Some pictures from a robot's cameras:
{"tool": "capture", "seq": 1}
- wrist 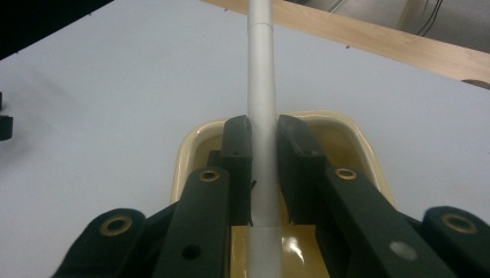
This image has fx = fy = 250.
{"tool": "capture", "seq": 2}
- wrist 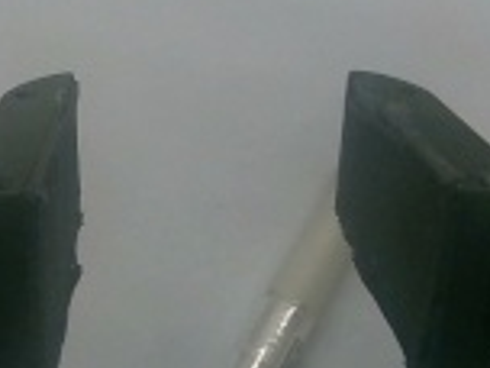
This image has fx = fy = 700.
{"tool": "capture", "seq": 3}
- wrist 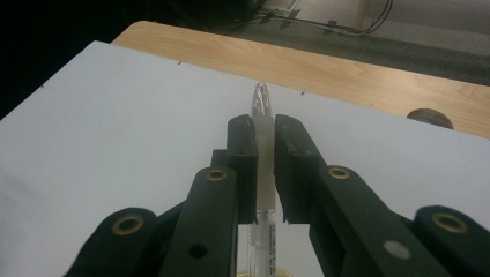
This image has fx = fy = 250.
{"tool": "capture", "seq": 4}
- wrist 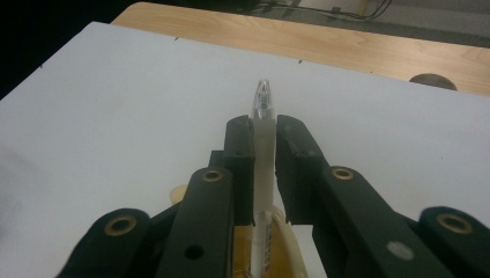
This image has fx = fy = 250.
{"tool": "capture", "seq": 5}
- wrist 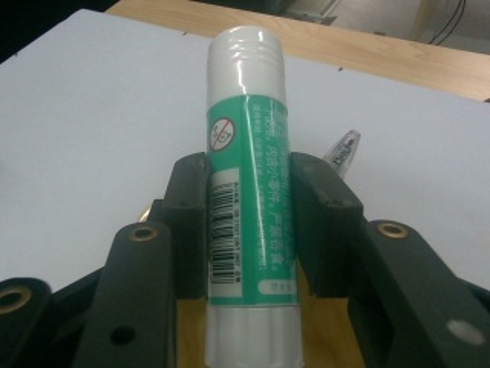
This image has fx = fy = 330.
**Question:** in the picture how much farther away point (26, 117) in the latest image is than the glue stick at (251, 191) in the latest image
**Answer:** 9.9 inches

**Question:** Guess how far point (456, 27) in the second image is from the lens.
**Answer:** 7.7 inches

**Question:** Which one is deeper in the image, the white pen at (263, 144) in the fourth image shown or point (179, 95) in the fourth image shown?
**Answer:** point (179, 95) in the fourth image shown

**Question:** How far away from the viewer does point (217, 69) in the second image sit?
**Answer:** 7.2 inches

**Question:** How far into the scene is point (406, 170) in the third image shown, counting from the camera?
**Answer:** 9.9 inches

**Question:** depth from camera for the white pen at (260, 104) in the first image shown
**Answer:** 4.0 inches

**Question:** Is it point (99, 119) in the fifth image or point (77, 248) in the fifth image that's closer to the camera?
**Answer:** point (77, 248) in the fifth image

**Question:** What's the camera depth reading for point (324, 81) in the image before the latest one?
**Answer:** 11.6 inches

